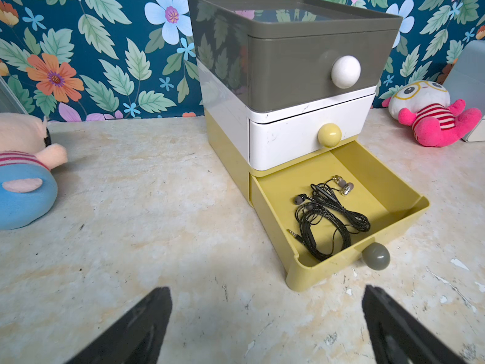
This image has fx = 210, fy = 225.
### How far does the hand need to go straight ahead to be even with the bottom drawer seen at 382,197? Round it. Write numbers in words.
Twenty-one centimetres.

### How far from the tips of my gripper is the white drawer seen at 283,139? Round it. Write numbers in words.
Eighteen centimetres.

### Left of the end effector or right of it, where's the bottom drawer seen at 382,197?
Right.

